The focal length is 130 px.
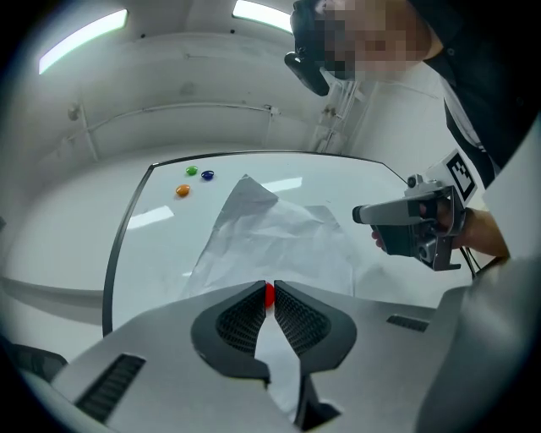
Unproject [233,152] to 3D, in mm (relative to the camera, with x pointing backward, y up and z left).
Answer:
(-362, 200, 114)

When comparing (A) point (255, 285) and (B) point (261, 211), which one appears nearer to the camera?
(A) point (255, 285)

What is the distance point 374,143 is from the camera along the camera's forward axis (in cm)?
156.8

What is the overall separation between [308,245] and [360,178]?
0.379 metres

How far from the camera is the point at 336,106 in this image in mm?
1341

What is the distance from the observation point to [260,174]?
0.295 m

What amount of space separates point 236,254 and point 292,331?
0.110 meters

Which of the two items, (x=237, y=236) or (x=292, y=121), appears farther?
(x=292, y=121)

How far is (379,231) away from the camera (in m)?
0.144

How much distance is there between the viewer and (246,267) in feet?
0.495

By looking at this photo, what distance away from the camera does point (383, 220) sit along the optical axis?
0.406ft

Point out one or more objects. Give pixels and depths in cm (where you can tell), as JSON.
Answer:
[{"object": "paper", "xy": [279, 238], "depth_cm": 18.5}, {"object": "magnet", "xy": [270, 293]}]

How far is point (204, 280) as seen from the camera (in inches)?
5.20

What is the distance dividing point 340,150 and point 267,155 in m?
2.325

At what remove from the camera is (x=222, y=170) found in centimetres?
28.9

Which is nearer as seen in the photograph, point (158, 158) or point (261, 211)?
point (261, 211)

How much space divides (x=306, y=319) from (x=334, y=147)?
2527 mm

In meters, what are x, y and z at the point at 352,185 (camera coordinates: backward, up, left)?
(-0.336, 0.094, -0.245)
